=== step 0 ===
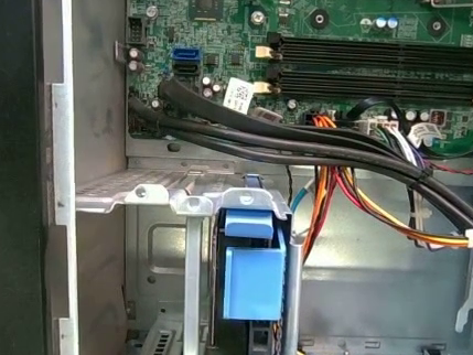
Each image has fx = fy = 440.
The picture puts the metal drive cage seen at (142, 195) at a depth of 15.1 centimeters.
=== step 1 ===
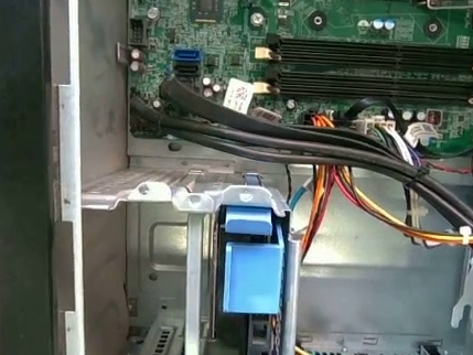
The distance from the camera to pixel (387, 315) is 32.5 centimeters.
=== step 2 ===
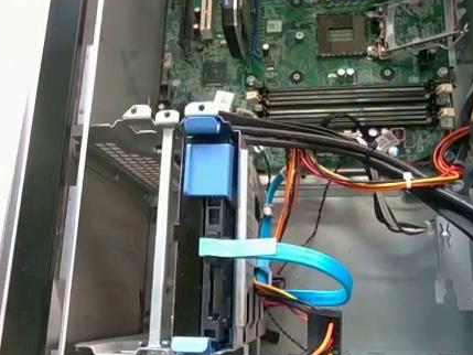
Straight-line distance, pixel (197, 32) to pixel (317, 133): 16.7 centimeters.
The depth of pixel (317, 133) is 29.6 centimeters.
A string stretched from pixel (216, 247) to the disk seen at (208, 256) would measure 0.7 centimeters.
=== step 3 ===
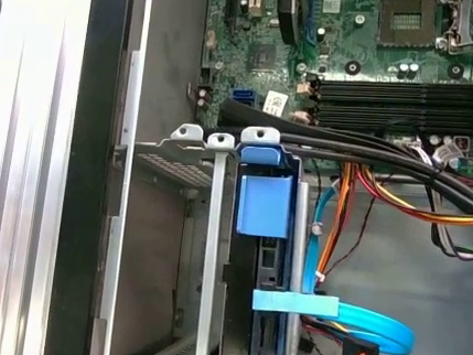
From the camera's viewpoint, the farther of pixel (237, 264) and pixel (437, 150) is pixel (437, 150).
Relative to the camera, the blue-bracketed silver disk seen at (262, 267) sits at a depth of 19.3 centimeters.
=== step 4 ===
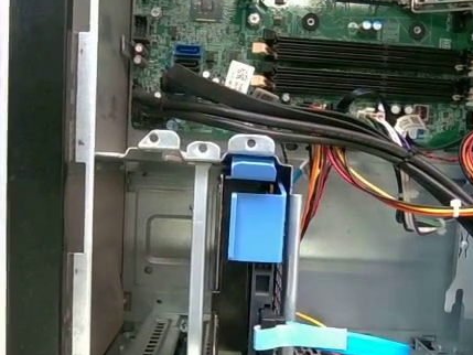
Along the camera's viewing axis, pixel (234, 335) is 17.1 centimeters out.
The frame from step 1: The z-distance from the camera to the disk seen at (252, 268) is 15.9 centimeters.
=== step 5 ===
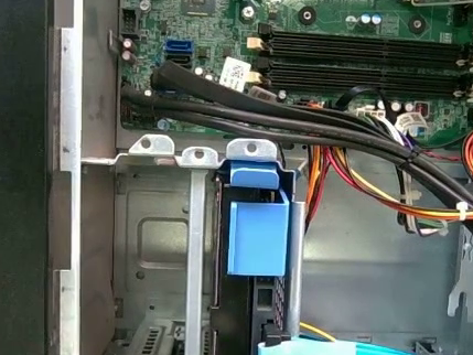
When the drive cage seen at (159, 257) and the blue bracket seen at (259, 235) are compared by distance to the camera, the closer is the blue bracket.
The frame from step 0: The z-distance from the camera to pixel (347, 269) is 31.4 centimeters.
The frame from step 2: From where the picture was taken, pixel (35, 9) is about 46.8 centimeters away.
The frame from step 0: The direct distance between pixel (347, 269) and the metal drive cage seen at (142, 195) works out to 20.9 centimeters.
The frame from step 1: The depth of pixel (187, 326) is 16.4 centimeters.
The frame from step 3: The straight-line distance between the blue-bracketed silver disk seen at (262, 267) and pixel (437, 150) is 17.9 centimeters.
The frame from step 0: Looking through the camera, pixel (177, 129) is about 23.0 centimeters away.
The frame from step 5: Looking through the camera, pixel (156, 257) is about 30.7 centimeters away.
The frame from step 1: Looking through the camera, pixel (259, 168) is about 30.0 centimeters away.
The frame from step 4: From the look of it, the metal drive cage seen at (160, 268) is 31.9 centimeters from the camera.
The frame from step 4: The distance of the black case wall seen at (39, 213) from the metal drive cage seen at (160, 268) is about 18.1 centimeters.
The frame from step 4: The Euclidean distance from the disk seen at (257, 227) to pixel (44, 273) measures 7.7 centimeters.
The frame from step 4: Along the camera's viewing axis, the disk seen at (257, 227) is 16.6 centimeters out.
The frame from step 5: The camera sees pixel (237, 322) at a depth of 15.9 centimeters.
